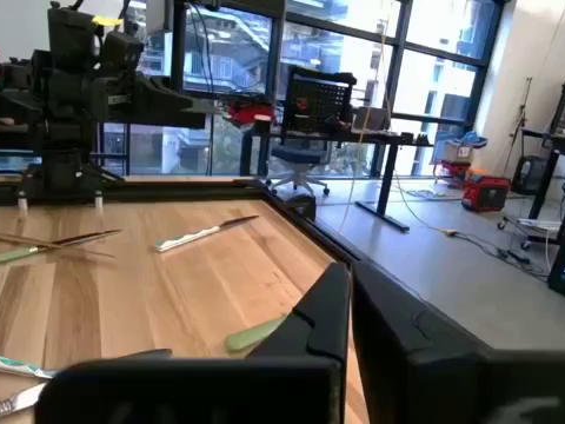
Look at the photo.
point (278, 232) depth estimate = 66.8 cm
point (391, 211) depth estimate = 387.8 cm
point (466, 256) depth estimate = 298.7 cm
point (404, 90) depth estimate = 445.1 cm
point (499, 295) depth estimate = 240.8 cm
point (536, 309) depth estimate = 226.9 cm
